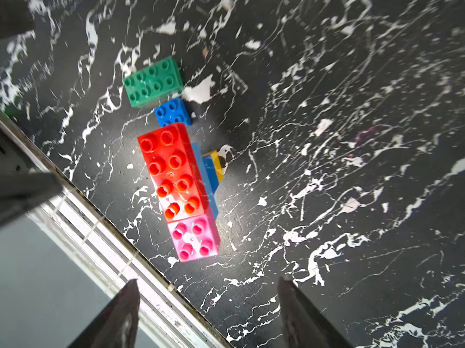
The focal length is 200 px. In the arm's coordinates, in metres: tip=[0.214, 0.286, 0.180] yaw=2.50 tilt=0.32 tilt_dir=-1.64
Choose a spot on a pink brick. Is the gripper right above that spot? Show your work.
Pink brick: at (193, 232)
Where the gripper would land: (235, 190)
Gap right in the image ≈ -0.023 m
Gap up in the image ≈ 0.001 m
Image right, in the arm's axes = (cos(yaw), sin(yaw)) = (cos(2.50), sin(2.50)) = (-0.801, 0.598)
Image up, in the arm's axes = (-sin(yaw), cos(yaw)) = (-0.598, -0.801)
Move = gap right × image right + gap up × image up = -0.023 × (-0.801, 0.598) + 0.001 × (-0.598, -0.801) = (0.018, -0.015) m
Goal = tip + move = (0.214, 0.286) + (0.018, -0.015) = (0.232, 0.271) m
Length of the move = √(0.018² + (-0.015)²) = 0.023 m
Lined up (within 0.02 m)? 0.023 ≥ 0.02, so no
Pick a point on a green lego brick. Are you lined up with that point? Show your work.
Green lego brick: at (155, 82)
Where the gripper would land: (235, 190)
Gap right in the image ≈ -0.091 m
Gap up in the image ≈ 0.120 m
Image right, in the arm's axes = (cos(yaw), sin(yaw)) = (cos(2.50), sin(2.50)) = (-0.801, 0.598)
Image up, in the arm's axes = (-sin(yaw), cos(yaw)) = (-0.598, -0.801)
Move = gap right × image right + gap up × image up = -0.091 × (-0.801, 0.598) + 0.120 × (-0.598, -0.801) = (0.001, -0.151) m
Goal = tip + move = (0.214, 0.286) + (0.001, -0.151) = (0.215, 0.135) m
Length of the move = √(0.001² + (-0.151)²) = 0.151 m
Lined up (within 0.02 m)? 0.151 ≥ 0.02, so no
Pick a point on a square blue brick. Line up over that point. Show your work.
Square blue brick: at (171, 112)
Where the gripper would land: (235, 190)
Gap right in the image ≈ -0.076 m
Gap up in the image ≈ 0.090 m
Image right, in the arm's axes = (cos(yaw), sin(yaw)) = (cos(2.50), sin(2.50)) = (-0.801, 0.598)
Image up, in the arm's axes = (-sin(yaw), cos(yaw)) = (-0.598, -0.801)
Move = gap right × image right + gap up × image up = -0.076 × (-0.801, 0.598) + 0.090 × (-0.598, -0.801) = (0.007, -0.118) m
Goal = tip + move = (0.214, 0.286) + (0.007, -0.118) = (0.221, 0.168) m
Length of the move = √(0.007² + (-0.118)²) = 0.118 m
Lined up already (within 0.02 m)? 0.118 ≥ 0.02, so no
